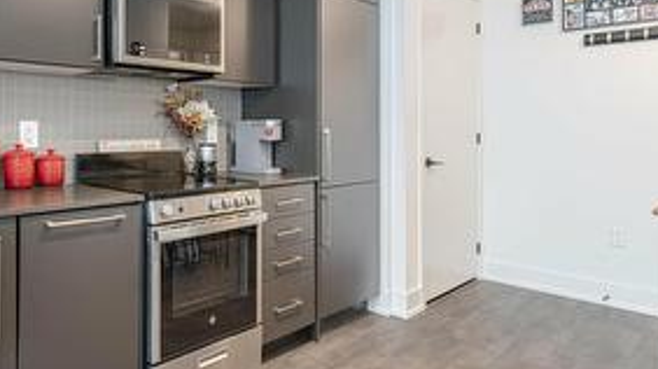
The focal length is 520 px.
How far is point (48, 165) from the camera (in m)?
2.37
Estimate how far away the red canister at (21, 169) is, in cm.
225.0
